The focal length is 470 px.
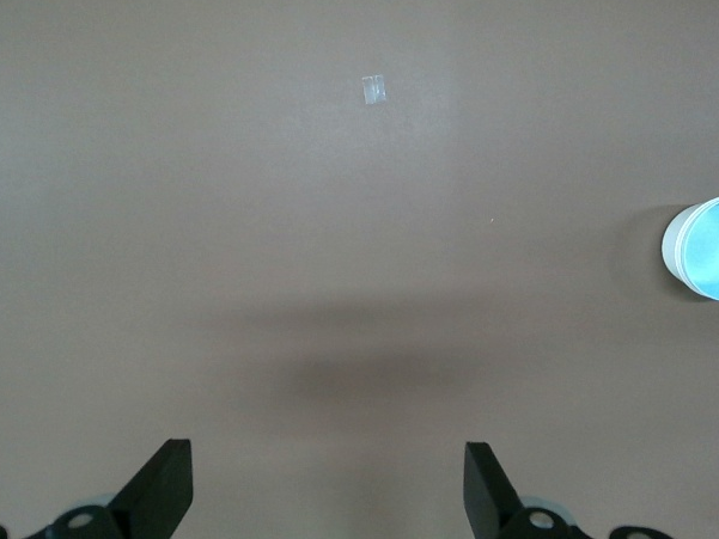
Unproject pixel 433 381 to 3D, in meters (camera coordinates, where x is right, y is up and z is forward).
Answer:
(0.096, -0.146, 0.599)

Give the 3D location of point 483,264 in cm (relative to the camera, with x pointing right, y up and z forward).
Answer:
(15.4, 0.6, 57.2)

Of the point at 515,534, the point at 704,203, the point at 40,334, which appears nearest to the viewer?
the point at 515,534

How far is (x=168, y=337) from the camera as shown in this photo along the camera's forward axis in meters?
0.594

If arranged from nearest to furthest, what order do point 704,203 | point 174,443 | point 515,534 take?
point 515,534 → point 174,443 → point 704,203

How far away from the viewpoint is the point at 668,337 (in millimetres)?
585

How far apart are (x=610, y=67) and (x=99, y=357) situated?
721mm

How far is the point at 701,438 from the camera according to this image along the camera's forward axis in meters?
0.608

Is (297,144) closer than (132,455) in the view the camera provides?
Yes

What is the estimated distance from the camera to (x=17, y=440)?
62.3 centimetres

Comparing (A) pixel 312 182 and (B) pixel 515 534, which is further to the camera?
(A) pixel 312 182

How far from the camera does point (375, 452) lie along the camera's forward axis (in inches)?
24.32

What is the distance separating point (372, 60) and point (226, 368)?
0.420 meters

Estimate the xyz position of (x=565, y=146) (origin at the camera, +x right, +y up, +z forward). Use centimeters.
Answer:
(24.3, 14.5, 54.7)

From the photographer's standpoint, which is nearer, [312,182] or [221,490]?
[312,182]

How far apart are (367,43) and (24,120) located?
41.7 cm

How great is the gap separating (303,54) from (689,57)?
441mm

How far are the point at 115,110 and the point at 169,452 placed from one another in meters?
0.530

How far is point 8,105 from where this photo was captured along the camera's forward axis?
0.547m

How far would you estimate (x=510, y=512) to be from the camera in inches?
4.40

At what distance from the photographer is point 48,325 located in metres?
0.593

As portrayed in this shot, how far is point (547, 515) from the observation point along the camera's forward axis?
0.337 feet

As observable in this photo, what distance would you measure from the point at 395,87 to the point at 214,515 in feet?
2.019
